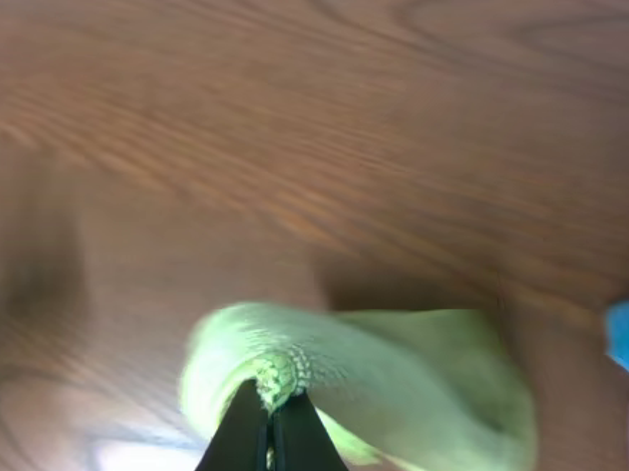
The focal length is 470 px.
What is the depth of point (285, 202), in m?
0.404
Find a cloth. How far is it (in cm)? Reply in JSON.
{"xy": [400, 351], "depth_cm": 33.7}
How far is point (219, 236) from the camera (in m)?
0.407
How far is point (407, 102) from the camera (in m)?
0.412
